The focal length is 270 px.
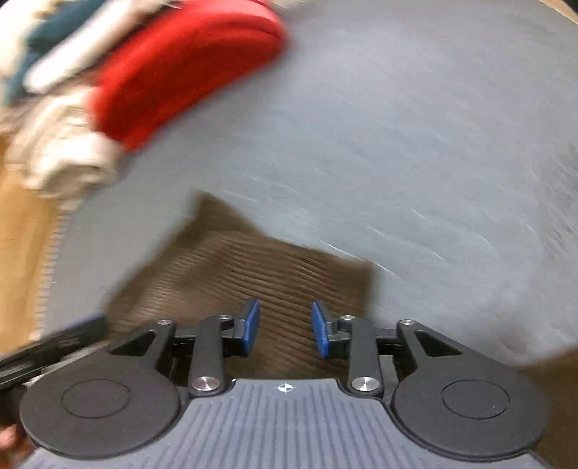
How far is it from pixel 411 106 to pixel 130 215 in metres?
0.587

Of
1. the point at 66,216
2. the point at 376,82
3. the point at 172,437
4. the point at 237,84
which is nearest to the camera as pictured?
the point at 172,437

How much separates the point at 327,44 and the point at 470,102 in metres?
0.360

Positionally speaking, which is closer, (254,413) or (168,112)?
(254,413)

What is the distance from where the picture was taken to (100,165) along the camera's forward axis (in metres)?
0.656

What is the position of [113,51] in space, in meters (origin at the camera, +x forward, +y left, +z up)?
(0.478, 0.502, 0.549)

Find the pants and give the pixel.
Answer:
(253,274)

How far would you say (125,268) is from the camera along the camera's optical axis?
46.0 centimetres

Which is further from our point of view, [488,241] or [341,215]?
[341,215]

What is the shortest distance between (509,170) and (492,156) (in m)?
0.026

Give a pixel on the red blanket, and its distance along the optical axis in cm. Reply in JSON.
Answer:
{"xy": [181, 72], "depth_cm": 51.7}

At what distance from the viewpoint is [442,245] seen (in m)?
0.227

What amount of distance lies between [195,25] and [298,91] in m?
0.307

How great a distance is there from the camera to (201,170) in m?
0.456

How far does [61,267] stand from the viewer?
72.4 cm

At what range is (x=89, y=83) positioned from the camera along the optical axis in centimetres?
53.7

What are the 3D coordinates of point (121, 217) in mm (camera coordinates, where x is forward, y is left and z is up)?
(559, 413, 72)

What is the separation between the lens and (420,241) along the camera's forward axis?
0.239m

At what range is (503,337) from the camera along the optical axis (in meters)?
0.169
